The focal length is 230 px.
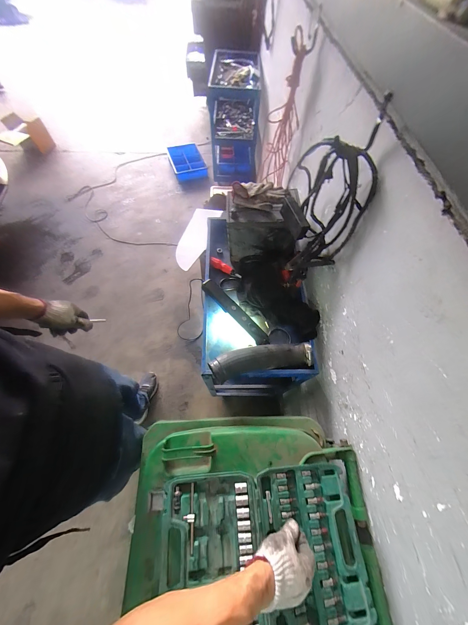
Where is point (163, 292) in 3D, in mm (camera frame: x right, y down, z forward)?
(-522, -146, 1676)

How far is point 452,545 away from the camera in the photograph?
1.096 feet

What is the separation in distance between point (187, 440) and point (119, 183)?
8.279 feet

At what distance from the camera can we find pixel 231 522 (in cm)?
46.8

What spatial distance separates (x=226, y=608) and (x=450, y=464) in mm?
369

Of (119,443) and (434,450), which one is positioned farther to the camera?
(119,443)

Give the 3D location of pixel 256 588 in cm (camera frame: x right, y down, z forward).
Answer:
(3.2, 39.7, 32.7)

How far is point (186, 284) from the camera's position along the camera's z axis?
1.689 metres

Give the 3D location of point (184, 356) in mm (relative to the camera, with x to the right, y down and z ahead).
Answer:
(-319, 282, 1447)

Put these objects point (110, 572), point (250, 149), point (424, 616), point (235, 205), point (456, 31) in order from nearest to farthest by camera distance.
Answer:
point (456, 31) < point (424, 616) < point (235, 205) < point (110, 572) < point (250, 149)

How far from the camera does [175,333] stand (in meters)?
1.514

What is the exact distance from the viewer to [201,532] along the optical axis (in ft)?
1.525

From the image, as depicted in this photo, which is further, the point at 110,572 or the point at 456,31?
the point at 110,572

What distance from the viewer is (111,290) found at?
1679 mm

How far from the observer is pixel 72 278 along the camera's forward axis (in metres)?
1.682

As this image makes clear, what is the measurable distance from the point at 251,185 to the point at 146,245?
1.306 meters

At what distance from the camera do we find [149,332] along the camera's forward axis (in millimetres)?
1514

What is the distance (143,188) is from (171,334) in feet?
5.150

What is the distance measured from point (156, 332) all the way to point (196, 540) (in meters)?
1.192

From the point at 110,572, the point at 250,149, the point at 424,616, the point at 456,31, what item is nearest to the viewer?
the point at 456,31

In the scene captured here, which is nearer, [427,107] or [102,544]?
[427,107]

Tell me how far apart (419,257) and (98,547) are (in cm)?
161.2

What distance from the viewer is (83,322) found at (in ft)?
1.999
